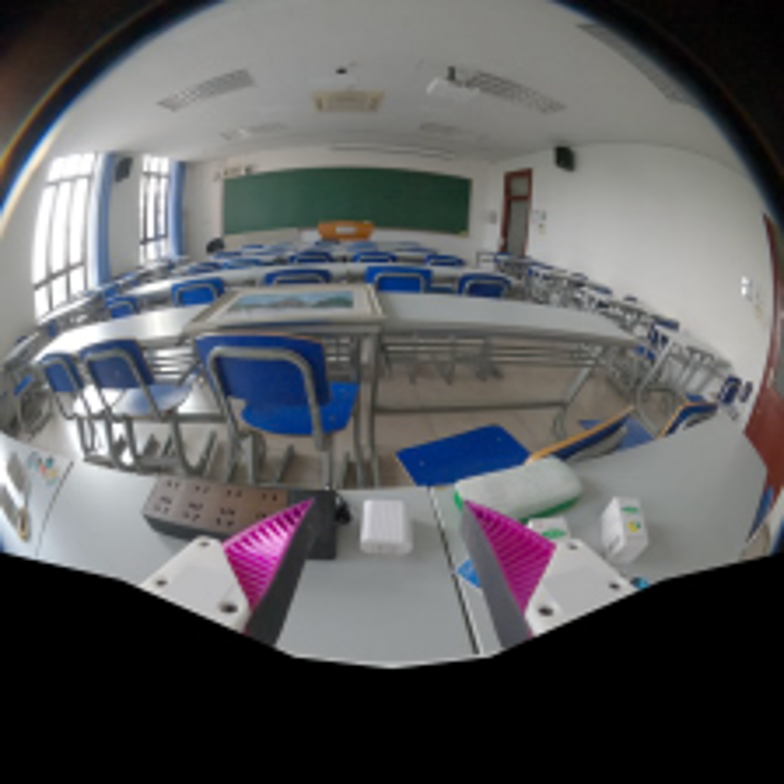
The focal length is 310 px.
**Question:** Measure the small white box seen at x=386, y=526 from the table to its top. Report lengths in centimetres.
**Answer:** 2.9 cm

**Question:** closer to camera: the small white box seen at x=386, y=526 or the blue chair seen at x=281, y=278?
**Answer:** the small white box

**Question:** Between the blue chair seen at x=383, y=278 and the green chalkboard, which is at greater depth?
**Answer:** the green chalkboard

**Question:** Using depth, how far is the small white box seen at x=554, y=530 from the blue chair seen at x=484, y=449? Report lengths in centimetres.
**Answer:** 67.9 cm

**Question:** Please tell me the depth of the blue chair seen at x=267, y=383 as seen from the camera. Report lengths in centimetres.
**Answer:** 74.8 cm

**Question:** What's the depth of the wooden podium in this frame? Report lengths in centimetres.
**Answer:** 475.0 cm

